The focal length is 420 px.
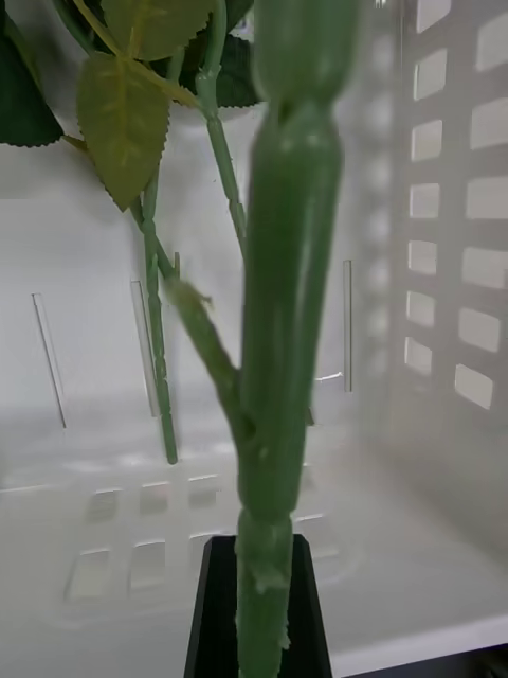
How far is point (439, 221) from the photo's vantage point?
0.188 meters

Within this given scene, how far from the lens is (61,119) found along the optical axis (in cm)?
18.2

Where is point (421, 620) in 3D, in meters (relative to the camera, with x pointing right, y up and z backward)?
(0.062, -0.101, -0.148)

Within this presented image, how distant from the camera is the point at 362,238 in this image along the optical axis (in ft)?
0.708

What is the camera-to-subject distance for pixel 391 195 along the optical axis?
0.207 m

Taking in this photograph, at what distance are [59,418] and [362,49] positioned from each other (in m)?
0.234

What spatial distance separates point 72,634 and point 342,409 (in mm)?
165

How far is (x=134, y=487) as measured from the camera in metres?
0.227

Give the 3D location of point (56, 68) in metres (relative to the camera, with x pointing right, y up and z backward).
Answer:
(-0.082, 0.116, -0.175)

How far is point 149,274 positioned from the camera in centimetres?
20.4

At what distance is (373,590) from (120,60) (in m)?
0.210

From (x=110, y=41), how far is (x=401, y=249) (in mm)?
154

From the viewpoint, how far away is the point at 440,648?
14.5 cm

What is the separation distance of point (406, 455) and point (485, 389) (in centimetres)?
6.1

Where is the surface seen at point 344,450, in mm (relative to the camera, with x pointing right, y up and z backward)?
(55, -63, -238)

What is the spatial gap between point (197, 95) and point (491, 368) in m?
0.161

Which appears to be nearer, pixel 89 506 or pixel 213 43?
pixel 213 43

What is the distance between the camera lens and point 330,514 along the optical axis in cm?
19.9

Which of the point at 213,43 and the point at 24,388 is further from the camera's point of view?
the point at 24,388

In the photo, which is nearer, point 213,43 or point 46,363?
point 213,43

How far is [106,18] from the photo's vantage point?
122 mm
